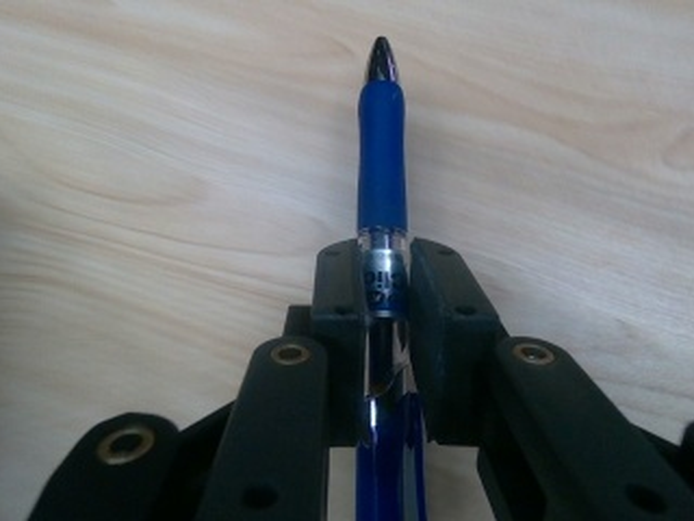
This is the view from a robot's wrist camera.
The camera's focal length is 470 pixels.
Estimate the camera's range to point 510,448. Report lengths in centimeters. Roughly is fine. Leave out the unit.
7
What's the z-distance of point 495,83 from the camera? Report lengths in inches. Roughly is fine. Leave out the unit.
6
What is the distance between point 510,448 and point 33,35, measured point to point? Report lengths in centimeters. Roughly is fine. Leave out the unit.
20
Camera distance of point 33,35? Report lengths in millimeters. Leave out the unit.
168
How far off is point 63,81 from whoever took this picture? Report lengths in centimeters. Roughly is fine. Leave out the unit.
16
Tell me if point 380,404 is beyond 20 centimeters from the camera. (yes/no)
no
